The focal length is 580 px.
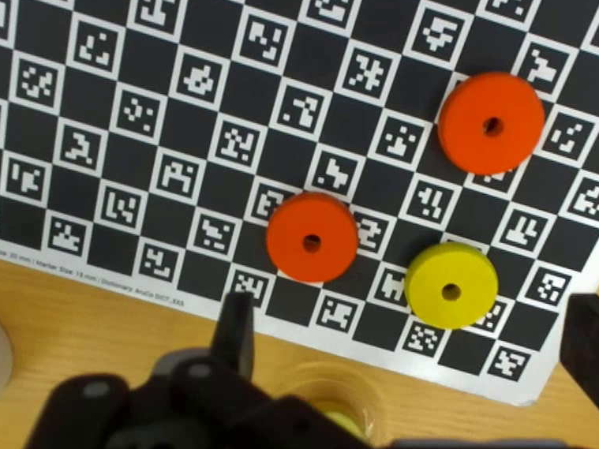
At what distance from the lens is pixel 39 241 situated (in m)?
0.25

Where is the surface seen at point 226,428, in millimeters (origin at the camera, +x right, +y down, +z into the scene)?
(-12, 34, 95)

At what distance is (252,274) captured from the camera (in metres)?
0.25

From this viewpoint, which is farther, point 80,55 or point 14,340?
point 14,340

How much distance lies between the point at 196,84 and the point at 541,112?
0.418 ft

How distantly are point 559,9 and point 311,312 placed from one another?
0.495 feet

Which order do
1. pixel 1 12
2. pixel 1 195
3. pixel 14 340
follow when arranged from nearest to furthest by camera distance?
pixel 1 12, pixel 1 195, pixel 14 340

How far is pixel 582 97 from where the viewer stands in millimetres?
214

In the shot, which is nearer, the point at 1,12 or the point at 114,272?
the point at 1,12

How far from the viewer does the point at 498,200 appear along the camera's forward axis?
9.06 inches

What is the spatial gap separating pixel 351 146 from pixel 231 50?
5.8 cm

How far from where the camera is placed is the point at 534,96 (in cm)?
20.6

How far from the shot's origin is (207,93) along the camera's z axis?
0.22 m

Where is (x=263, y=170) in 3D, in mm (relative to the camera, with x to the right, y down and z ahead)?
(-15, -21, 231)

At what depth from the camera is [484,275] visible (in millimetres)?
232

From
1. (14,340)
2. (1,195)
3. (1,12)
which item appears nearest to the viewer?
(1,12)

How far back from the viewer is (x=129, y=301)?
0.860 feet

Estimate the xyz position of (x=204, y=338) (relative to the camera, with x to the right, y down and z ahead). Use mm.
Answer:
(-44, 53, 266)

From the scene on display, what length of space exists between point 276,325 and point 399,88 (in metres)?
0.11

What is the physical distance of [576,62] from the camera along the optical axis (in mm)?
210

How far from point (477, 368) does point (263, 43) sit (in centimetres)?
16.7

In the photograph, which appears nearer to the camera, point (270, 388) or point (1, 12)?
point (1, 12)

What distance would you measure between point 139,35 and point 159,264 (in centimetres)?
9.3
